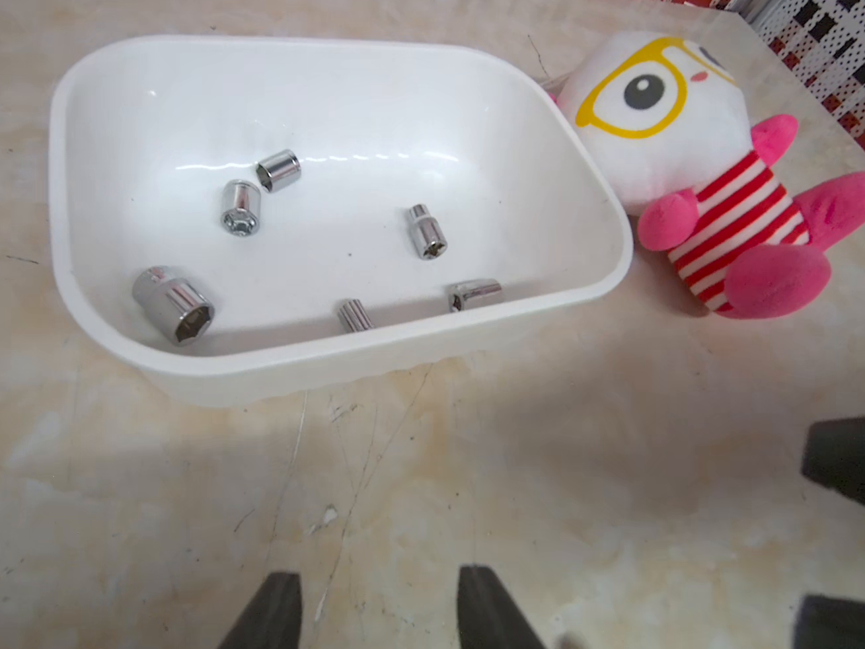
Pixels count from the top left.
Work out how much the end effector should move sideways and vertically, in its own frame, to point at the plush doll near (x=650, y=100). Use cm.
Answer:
right 16.1 cm; up 8.7 cm
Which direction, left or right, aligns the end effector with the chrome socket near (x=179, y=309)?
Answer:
left
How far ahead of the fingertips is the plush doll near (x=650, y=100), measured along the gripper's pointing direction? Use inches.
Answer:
9.1 in
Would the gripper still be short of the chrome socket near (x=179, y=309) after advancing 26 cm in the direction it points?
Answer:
no
